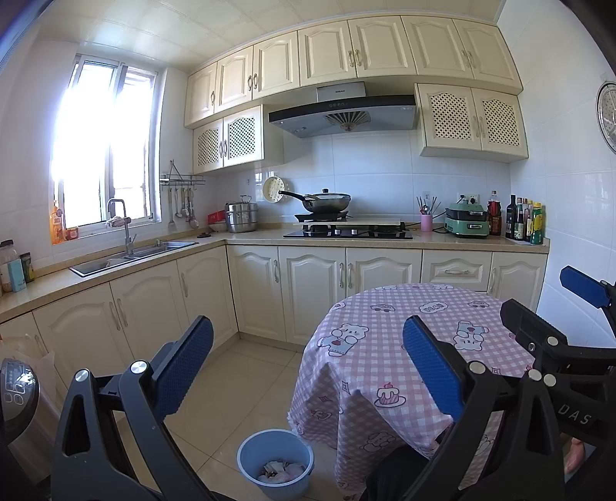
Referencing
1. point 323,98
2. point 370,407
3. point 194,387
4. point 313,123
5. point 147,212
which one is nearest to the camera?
point 370,407

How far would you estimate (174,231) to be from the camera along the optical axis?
68.95 inches

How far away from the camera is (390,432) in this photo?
357mm

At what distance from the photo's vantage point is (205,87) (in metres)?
1.54

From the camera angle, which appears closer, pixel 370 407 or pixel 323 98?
pixel 370 407

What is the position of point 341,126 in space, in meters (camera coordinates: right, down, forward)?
(0.231, -0.847, 1.456)

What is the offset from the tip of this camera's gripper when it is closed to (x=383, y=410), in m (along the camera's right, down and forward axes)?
(0.120, 0.219, 0.172)

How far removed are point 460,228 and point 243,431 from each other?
5.056ft

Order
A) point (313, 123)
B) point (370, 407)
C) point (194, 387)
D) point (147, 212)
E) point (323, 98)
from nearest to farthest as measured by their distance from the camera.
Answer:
1. point (370, 407)
2. point (194, 387)
3. point (323, 98)
4. point (313, 123)
5. point (147, 212)

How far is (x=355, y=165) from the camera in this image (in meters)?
1.69

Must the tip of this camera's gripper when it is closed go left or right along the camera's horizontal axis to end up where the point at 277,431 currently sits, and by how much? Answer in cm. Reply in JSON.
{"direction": "left", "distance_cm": 10.6}

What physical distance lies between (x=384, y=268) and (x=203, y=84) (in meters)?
2.03

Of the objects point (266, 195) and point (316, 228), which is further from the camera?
point (266, 195)

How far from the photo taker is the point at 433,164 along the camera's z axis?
1.46 metres

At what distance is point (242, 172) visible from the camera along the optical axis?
2046mm

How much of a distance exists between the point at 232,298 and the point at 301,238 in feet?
2.33

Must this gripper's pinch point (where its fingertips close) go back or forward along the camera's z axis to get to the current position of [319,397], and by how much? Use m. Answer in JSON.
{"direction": "forward", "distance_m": 0.341}

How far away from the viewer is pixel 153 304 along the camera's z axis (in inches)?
39.81

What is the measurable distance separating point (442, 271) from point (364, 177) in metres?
0.92

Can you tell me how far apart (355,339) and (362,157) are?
4.910ft

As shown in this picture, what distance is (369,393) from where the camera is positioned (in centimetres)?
32.9

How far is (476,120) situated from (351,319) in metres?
1.42

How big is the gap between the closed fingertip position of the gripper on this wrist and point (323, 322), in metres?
0.47

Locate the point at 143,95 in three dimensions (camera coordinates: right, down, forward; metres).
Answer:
(-1.426, -1.345, 1.361)

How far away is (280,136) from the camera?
179.5cm

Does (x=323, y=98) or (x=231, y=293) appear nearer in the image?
(x=323, y=98)

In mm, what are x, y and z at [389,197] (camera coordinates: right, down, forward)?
(594, -383, 1634)
